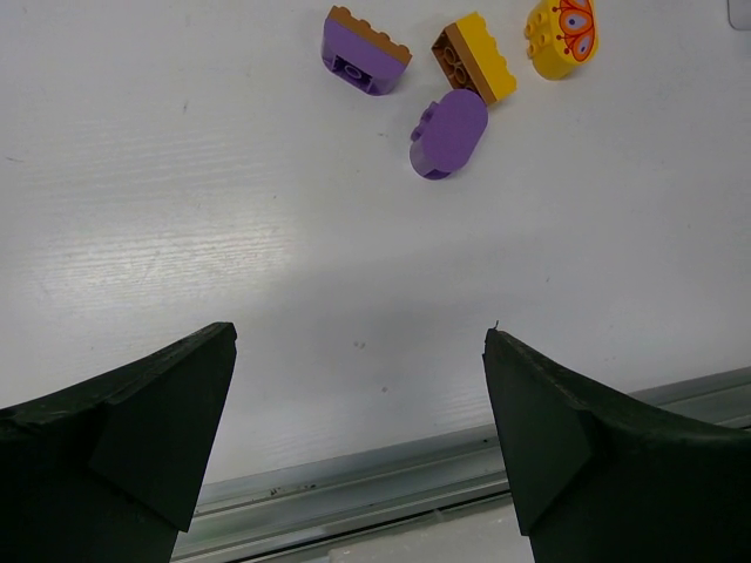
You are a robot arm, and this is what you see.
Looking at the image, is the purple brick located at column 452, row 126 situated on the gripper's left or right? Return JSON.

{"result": "right"}

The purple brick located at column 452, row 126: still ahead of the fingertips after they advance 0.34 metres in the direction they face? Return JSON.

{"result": false}

